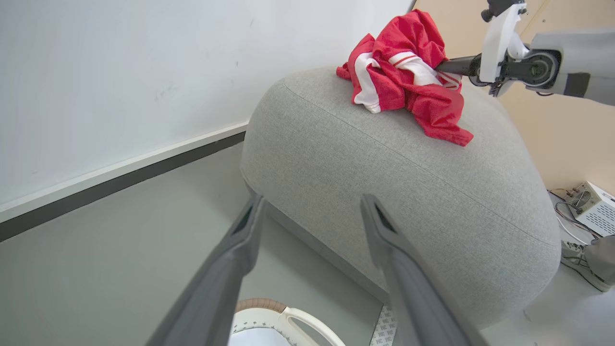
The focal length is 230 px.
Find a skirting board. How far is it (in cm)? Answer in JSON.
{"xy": [202, 145], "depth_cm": 63.7}
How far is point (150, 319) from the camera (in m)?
0.359
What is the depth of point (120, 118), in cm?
43.1
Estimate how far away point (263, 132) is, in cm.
42.5
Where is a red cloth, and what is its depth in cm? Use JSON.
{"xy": [394, 60], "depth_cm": 34.6}
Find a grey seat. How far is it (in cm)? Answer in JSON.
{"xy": [329, 152], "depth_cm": 37.1}
